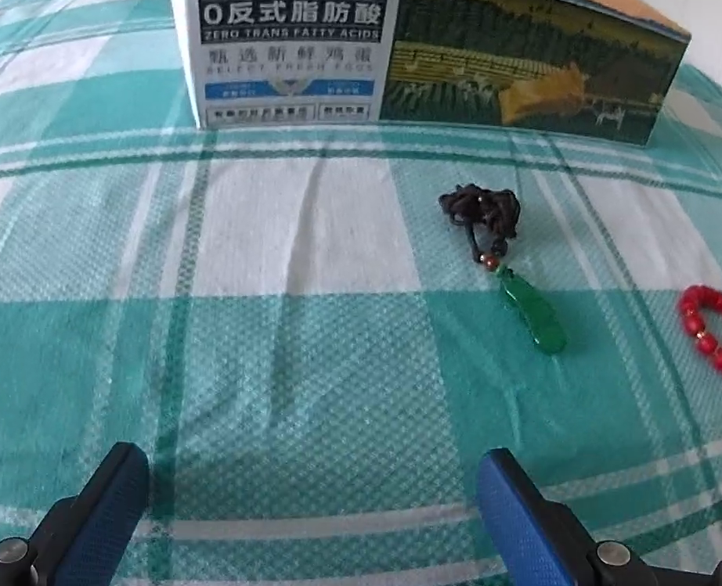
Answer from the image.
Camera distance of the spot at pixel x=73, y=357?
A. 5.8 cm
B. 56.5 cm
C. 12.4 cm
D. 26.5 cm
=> C.
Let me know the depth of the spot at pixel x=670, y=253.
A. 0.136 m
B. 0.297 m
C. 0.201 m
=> C.
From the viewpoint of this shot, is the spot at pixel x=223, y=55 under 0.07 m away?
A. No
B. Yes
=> A.
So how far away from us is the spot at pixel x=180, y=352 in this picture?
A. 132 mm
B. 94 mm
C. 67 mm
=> A.
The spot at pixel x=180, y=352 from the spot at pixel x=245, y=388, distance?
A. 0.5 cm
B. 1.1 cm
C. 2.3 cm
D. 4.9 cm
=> C.
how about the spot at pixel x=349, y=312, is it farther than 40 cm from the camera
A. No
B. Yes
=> A.
